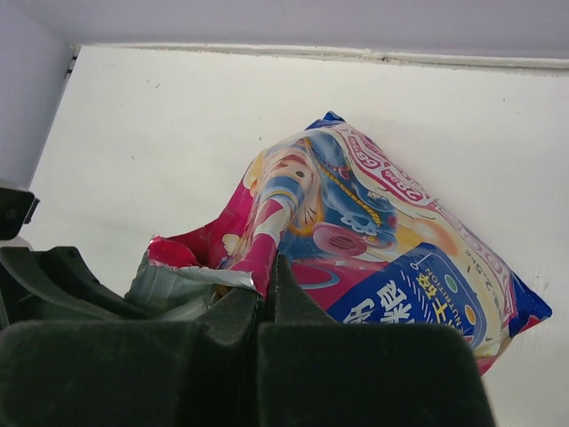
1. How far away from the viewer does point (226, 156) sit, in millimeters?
About 528 mm from the camera.
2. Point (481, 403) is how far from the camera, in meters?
Estimated at 0.029 m.
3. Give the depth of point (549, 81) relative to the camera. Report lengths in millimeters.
The depth is 404 mm.
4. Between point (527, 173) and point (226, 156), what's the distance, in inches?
Straight line: 15.4 in.
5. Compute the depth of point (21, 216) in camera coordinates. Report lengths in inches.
10.7 in, roughly.
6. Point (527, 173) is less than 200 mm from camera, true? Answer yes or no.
No.
